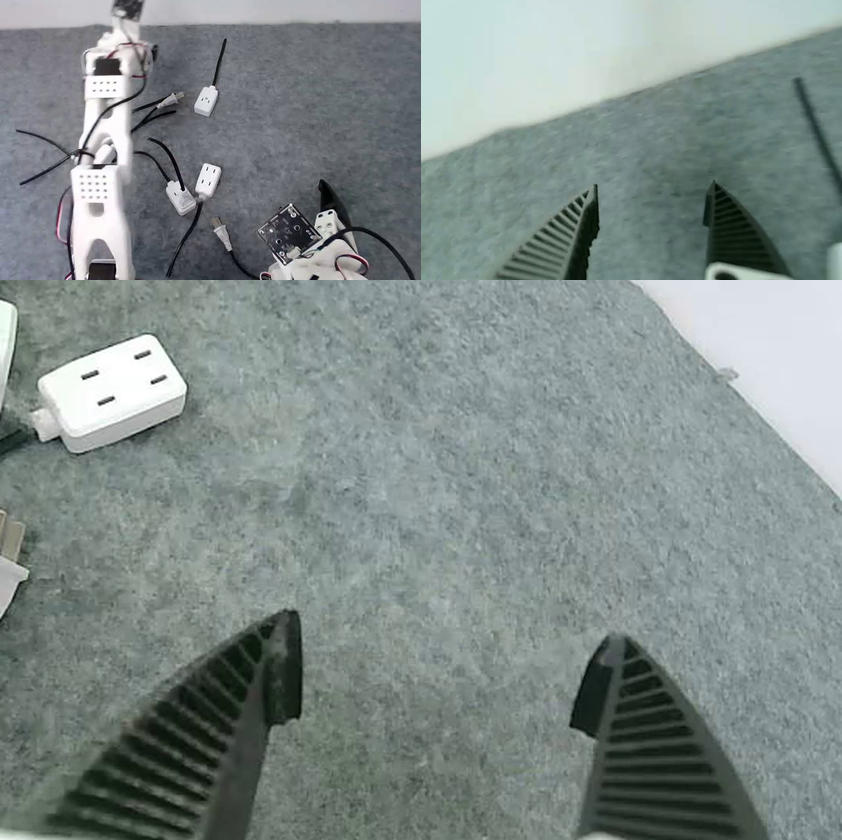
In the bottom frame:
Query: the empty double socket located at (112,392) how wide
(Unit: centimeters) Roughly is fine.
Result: 3 cm
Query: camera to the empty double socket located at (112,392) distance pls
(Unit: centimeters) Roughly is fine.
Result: 26 cm
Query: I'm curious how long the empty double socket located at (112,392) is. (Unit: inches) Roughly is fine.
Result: 2 in
